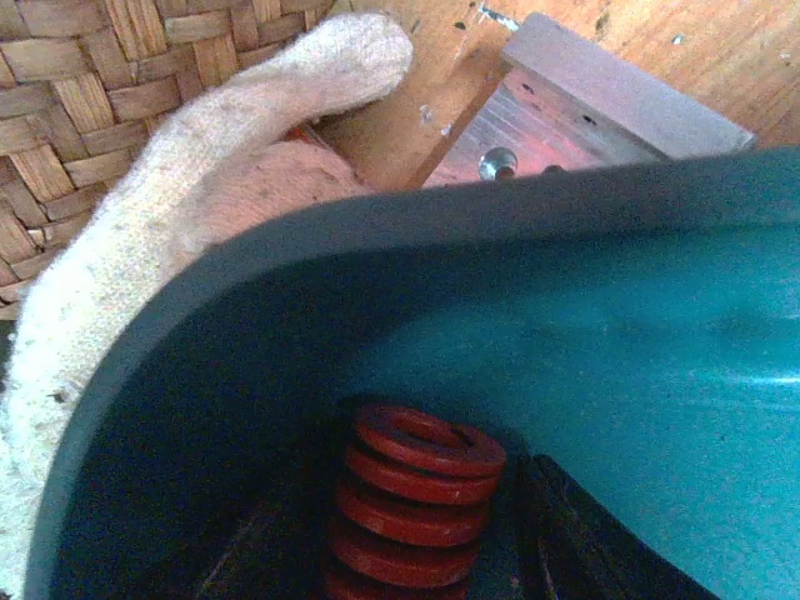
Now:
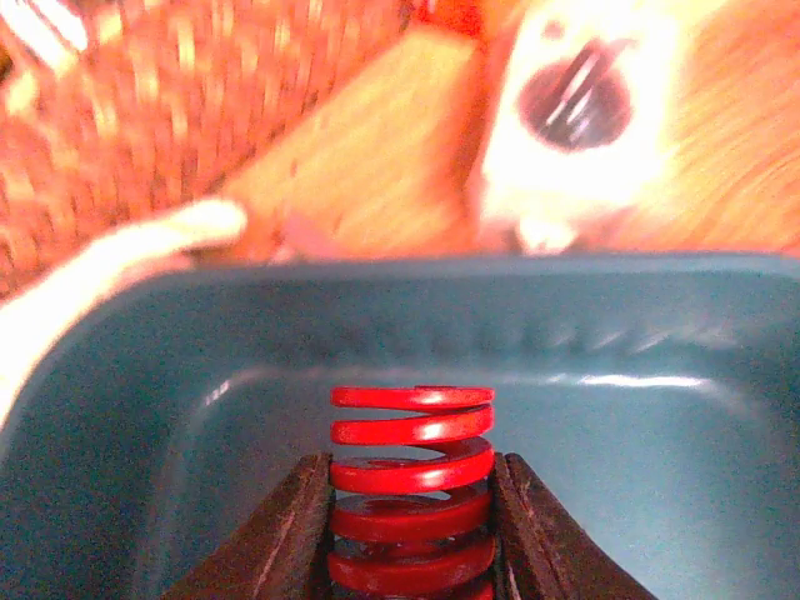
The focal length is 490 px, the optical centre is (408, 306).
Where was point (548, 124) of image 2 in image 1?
out of view
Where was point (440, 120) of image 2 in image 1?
out of view
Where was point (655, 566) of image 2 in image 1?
out of view
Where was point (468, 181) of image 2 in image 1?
out of view
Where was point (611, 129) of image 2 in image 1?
out of view
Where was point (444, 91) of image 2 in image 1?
out of view
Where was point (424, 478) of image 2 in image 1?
moved
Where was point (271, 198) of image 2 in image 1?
out of view
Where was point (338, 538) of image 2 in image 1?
on the gripper
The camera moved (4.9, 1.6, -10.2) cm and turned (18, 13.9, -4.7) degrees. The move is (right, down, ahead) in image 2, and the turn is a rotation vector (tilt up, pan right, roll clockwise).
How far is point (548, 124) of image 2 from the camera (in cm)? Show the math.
In image 1: out of view, so can't triangulate
Depth by eye ≈ 16.4 cm
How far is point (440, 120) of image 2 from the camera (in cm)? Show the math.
In image 1: out of view, so can't triangulate
Depth by eye ≈ 23.5 cm
